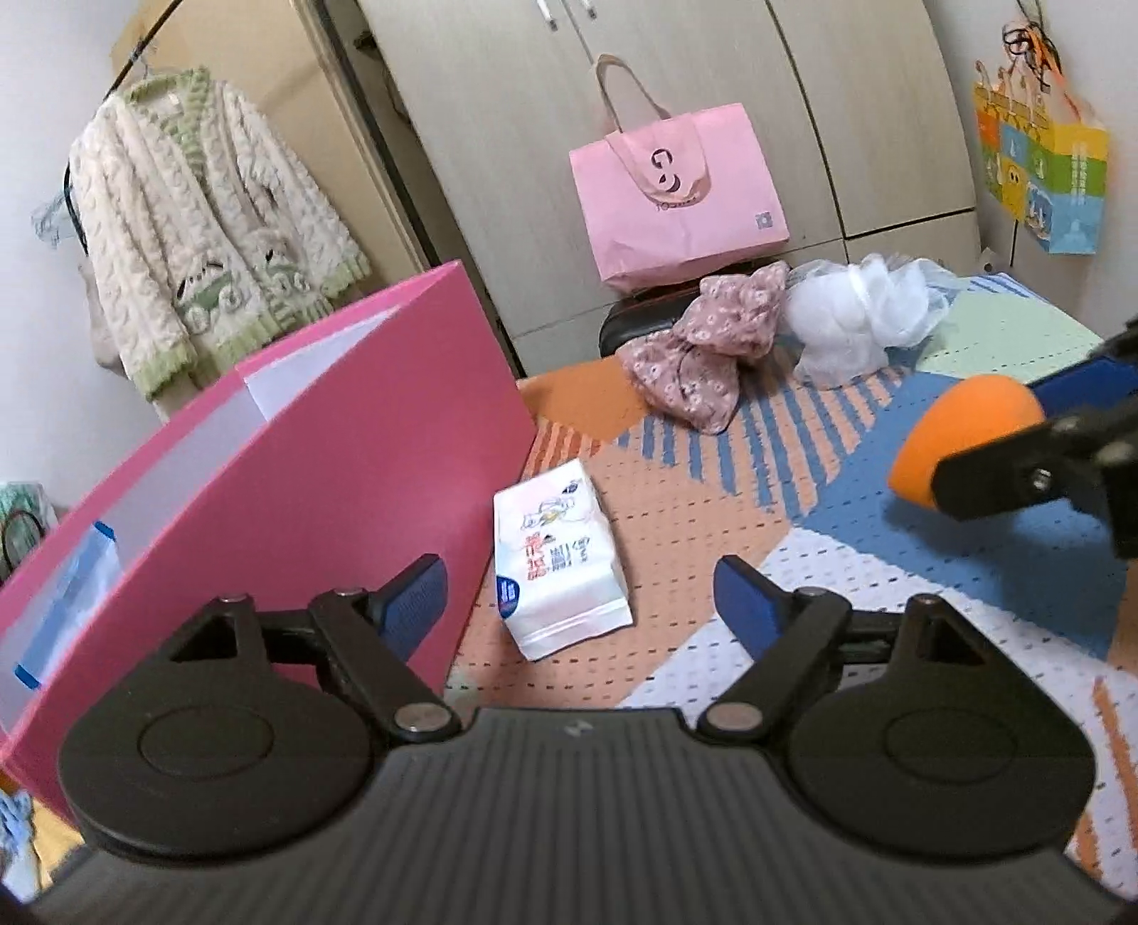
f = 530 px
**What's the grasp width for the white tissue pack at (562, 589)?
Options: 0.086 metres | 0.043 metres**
0.043 metres

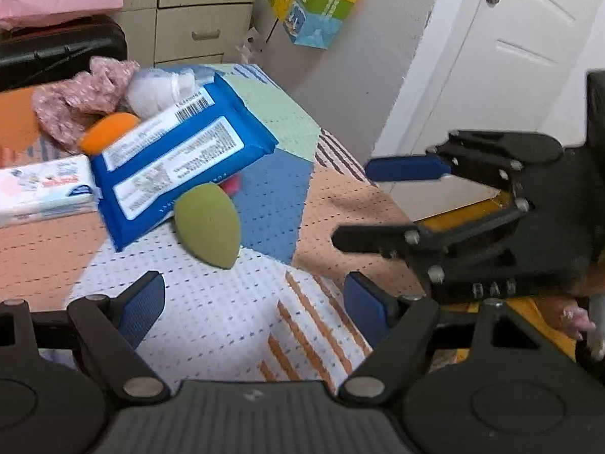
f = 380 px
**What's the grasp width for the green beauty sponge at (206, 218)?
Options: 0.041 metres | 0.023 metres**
0.041 metres

